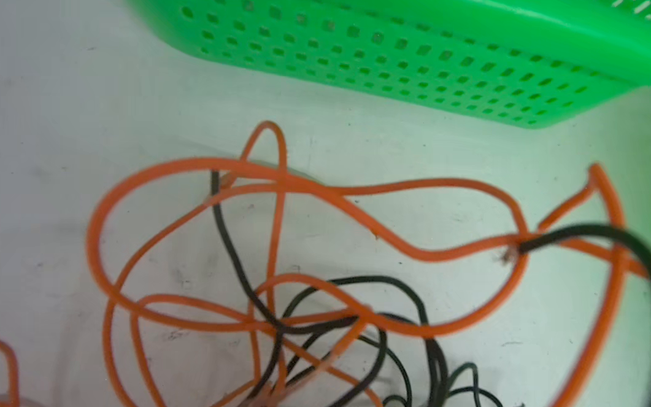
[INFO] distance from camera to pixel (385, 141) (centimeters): 17.9
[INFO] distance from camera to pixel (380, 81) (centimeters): 15.7
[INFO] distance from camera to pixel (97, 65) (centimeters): 17.7
